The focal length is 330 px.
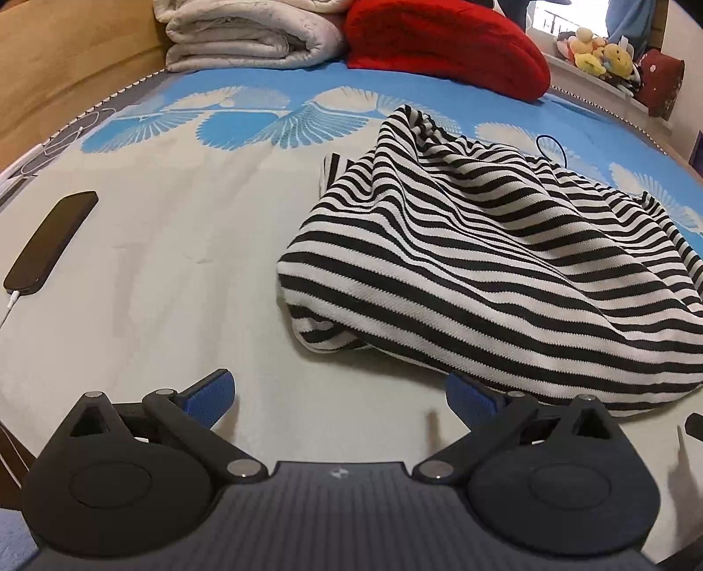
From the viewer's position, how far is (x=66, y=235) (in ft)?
0.880

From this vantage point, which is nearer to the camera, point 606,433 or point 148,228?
point 606,433

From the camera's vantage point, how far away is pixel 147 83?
69.1 cm

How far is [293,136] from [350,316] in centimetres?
32.6

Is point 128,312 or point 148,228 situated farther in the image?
point 148,228

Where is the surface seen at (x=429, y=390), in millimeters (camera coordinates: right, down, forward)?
(54, 60, 191)

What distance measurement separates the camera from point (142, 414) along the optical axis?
81mm

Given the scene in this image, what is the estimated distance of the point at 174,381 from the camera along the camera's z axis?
0.604 ft

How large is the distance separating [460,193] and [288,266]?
167 mm

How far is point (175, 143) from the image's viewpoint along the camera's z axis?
401 mm

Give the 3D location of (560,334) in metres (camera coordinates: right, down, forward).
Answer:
(0.127, 0.023, 0.158)

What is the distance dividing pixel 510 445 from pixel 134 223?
35.3 cm

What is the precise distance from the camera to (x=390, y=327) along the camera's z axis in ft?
0.567

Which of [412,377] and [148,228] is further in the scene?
[148,228]

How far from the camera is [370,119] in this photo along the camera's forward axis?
1.505ft

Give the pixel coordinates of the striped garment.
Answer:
(483, 264)

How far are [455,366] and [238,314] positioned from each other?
0.145m

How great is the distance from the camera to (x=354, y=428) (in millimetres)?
175
